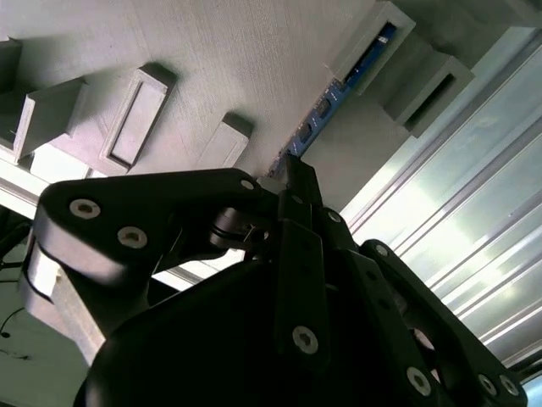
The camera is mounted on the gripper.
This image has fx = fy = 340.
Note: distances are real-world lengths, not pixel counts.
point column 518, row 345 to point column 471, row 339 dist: 24.1 centimeters
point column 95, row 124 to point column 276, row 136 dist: 10.2 centimeters
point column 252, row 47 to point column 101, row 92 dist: 8.5 centimeters
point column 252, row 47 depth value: 16.3 centimeters
